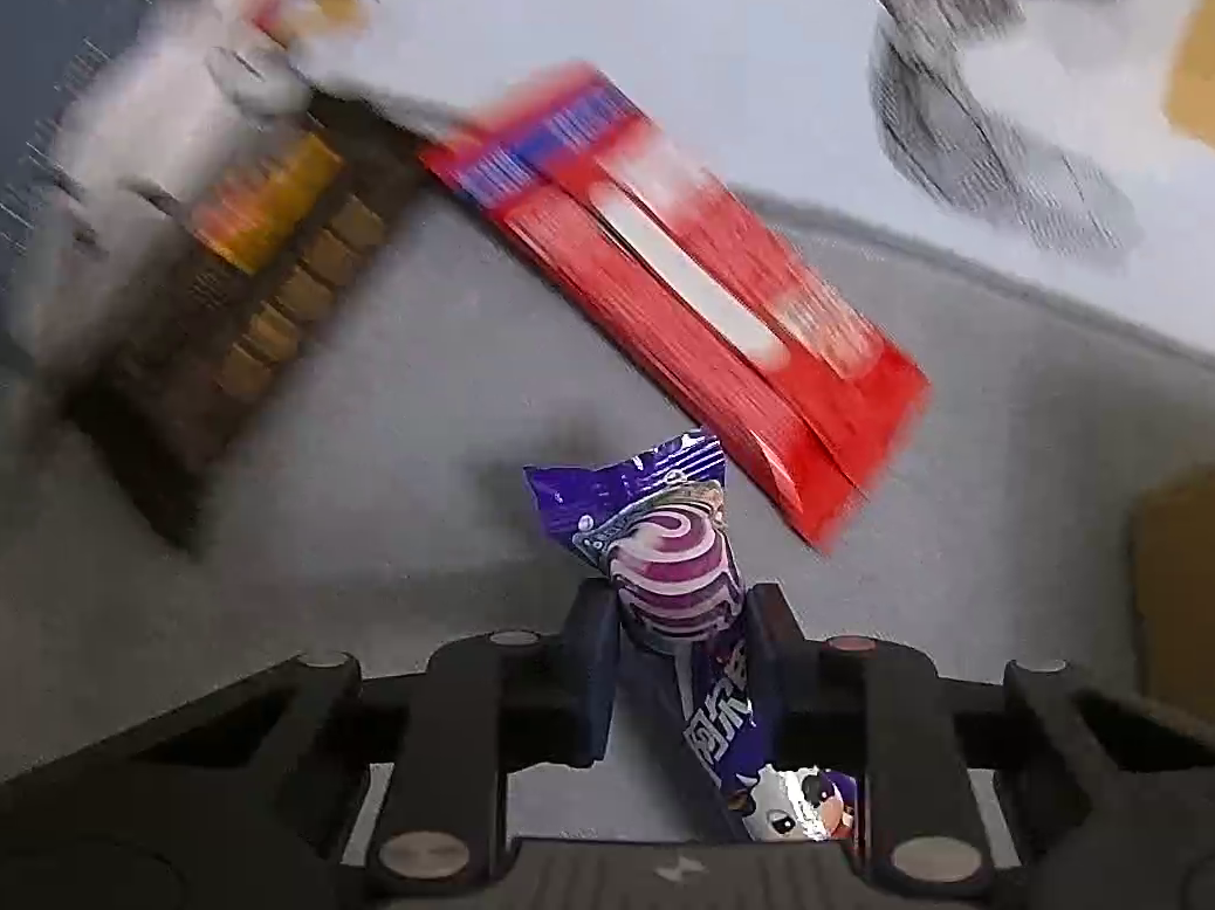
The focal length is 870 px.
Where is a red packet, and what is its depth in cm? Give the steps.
Pixel: (803, 390)
Edges: (503, 99), (878, 469)
Apparent size = √((878 - 503)² + (469 - 99)²) = 527 px
Real size ≈ 14.8 cm
Distance from the camera = focal length · real size / apparent size = 870 · 14.8 / 527 = 24.4 cm
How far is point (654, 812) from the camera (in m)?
0.177
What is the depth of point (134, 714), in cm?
15.1
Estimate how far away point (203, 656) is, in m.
0.163
